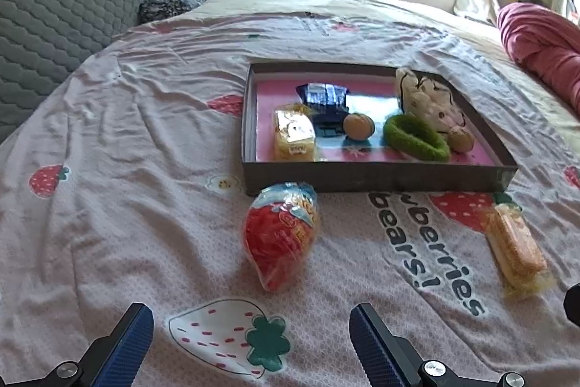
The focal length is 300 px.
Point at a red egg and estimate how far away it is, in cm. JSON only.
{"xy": [278, 240], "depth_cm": 17.9}
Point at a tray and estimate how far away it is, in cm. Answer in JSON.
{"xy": [376, 179], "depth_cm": 25.6}
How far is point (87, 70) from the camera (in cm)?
49.0
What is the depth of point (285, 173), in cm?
25.5
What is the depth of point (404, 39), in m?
0.535
